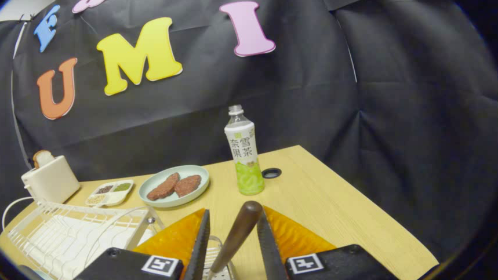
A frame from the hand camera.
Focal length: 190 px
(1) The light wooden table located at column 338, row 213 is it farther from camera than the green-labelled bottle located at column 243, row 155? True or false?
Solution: False
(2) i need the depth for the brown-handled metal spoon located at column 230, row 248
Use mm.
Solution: 115
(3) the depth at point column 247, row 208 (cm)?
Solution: 10.0
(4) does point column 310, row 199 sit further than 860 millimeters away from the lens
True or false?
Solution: False
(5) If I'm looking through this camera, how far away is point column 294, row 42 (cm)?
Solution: 68.6
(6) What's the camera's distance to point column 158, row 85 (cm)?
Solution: 63.0
